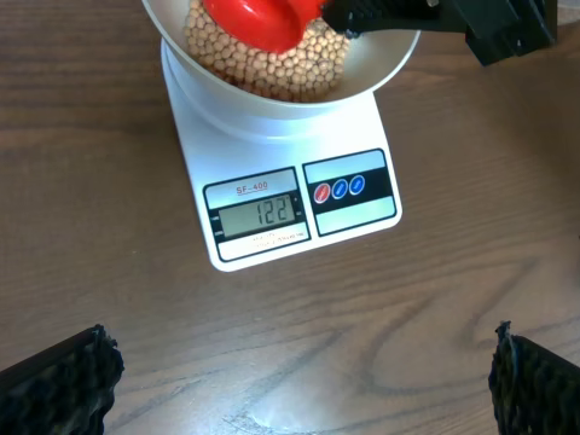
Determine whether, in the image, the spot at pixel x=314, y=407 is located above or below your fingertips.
below
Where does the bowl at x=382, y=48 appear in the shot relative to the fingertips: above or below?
above
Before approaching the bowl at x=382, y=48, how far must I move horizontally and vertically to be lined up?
right 4.8 centimeters, then up 5.9 centimeters
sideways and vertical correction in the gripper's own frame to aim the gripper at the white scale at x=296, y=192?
left 0.8 centimeters, then down 3.7 centimeters
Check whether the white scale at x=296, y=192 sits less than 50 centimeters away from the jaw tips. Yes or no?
yes
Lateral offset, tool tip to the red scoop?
left 2.5 centimeters
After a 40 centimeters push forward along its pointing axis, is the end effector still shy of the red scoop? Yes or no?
no
